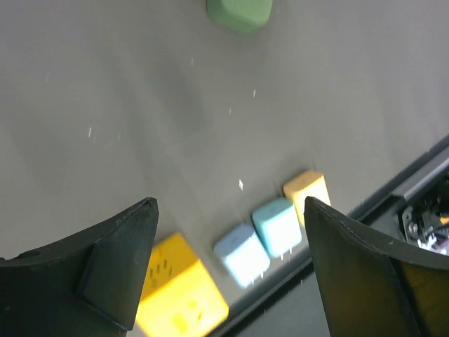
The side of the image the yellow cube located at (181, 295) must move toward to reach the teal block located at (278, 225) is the right.
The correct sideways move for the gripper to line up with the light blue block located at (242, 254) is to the right.
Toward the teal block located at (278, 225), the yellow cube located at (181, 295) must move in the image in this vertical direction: up.
